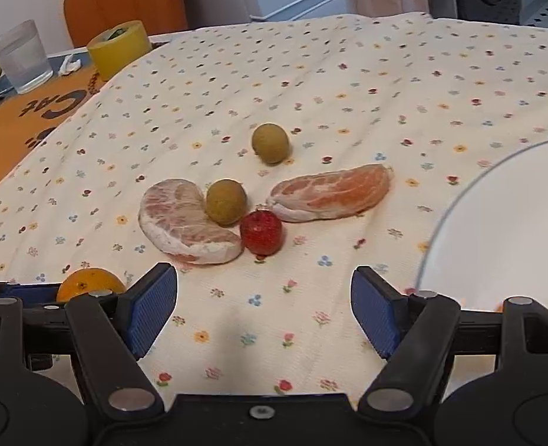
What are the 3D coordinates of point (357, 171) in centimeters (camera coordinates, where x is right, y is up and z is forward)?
(4.7, 2.8, 24.3)

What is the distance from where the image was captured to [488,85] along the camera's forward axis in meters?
0.301

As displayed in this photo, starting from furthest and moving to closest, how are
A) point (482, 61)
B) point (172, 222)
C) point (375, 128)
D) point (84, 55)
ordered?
point (84, 55) > point (482, 61) > point (375, 128) > point (172, 222)

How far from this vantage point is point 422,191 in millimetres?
245

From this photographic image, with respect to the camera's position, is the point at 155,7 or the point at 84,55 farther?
the point at 155,7

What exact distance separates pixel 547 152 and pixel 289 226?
0.488 feet

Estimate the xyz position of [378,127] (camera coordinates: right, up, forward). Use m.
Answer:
(0.072, 0.064, 0.292)

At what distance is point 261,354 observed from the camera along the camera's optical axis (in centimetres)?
20.1

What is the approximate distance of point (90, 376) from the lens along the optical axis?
0.064m

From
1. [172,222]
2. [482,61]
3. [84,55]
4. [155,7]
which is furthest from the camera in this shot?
[155,7]

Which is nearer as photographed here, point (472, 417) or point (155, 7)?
point (472, 417)

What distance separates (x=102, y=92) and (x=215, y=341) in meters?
0.342

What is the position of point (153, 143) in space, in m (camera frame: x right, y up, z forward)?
(-0.102, 0.066, 0.359)

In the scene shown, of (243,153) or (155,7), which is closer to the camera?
(243,153)

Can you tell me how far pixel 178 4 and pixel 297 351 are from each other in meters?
0.963

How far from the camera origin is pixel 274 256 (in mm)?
242

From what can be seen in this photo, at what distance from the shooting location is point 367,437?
0.053 metres

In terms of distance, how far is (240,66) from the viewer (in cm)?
42.7

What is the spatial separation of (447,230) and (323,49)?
293 millimetres

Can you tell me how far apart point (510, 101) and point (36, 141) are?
47.8cm

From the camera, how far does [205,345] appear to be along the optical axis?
0.211 metres

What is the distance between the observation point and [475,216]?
0.182 metres

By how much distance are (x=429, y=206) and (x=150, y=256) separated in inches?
6.57
